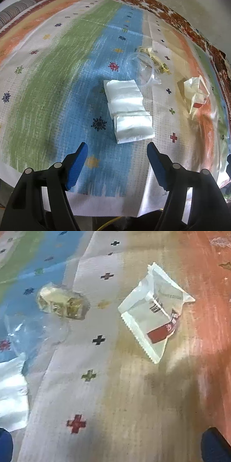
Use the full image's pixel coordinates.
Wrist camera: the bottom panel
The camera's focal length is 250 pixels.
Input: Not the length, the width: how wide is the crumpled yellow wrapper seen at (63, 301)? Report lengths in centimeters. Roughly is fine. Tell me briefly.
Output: The crumpled yellow wrapper seen at (63, 301) is approximately 4 centimetres in width.
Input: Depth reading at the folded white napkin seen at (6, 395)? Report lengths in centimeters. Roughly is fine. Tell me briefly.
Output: The distance between the lens and the folded white napkin seen at (6, 395) is 27 centimetres.
